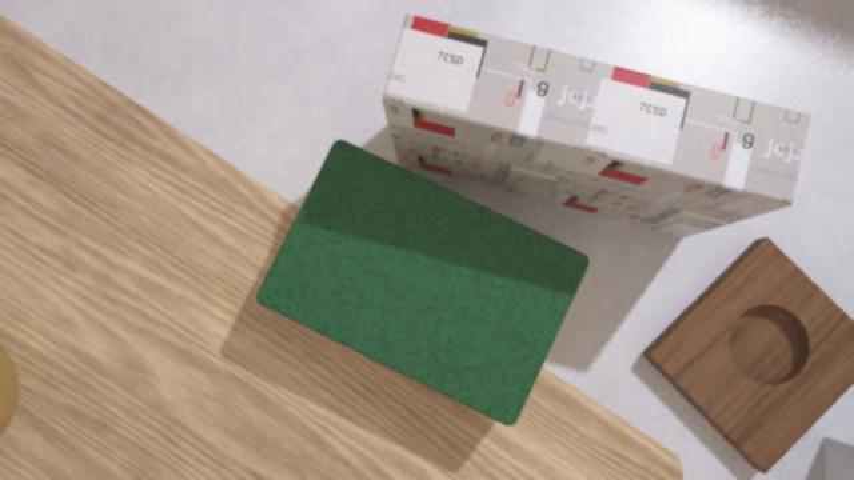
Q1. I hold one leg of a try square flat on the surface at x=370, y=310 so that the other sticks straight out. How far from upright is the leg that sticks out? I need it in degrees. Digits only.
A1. 0

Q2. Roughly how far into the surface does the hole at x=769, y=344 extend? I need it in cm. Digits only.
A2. 0.8

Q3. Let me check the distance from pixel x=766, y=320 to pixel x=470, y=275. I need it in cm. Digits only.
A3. 13.7

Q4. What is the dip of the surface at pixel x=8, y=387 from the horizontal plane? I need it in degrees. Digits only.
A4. 85

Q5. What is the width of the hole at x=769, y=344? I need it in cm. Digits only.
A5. 3.4

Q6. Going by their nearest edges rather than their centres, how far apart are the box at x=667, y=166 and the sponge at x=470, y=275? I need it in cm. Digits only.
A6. 0.7

